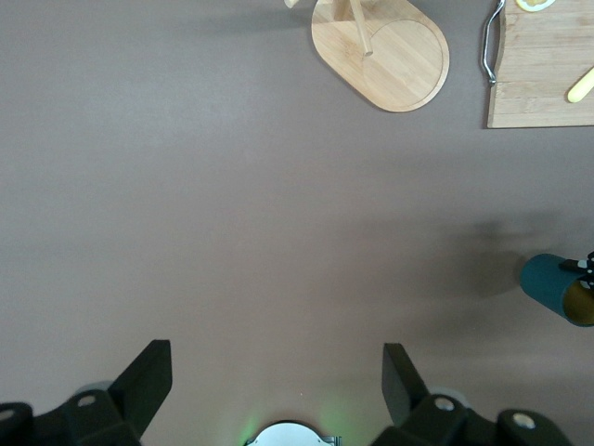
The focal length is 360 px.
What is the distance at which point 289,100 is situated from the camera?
0.552m

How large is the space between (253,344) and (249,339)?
13 mm

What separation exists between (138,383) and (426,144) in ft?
1.786

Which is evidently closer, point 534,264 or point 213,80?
point 213,80

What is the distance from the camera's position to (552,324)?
0.646 metres

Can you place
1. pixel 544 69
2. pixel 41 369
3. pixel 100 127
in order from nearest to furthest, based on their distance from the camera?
pixel 544 69 → pixel 100 127 → pixel 41 369

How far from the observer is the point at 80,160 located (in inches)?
22.93

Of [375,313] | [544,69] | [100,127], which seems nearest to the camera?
[544,69]

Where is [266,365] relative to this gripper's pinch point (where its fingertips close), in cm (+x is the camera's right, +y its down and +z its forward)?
(-5.2, 20.0, 51.6)

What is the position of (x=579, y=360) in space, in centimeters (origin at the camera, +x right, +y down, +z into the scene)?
(52.1, 24.9, 66.5)

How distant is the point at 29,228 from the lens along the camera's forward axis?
2.019ft

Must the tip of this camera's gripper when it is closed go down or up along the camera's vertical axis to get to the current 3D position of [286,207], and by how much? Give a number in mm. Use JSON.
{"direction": "up", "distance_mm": 94}

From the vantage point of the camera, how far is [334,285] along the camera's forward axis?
633 mm

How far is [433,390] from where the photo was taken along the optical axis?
68.8 centimetres

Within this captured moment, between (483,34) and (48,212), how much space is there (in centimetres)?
74.6

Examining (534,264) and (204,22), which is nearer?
(204,22)

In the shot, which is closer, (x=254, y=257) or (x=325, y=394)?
(x=254, y=257)

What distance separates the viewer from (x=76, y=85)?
1.809ft

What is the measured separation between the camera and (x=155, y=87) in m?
0.551

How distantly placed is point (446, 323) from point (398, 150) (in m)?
0.325

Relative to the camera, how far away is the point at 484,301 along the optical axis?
0.636m

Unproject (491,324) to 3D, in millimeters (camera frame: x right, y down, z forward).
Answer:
(347, 177, 648)

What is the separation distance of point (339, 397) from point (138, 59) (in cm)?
68.4

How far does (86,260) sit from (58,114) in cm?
24.6

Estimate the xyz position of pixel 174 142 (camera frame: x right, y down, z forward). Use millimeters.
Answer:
(-199, -135, 572)

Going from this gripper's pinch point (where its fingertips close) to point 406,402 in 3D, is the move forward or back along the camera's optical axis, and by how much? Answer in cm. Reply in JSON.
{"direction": "back", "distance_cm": 4.8}

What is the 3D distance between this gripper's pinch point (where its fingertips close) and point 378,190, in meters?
0.461
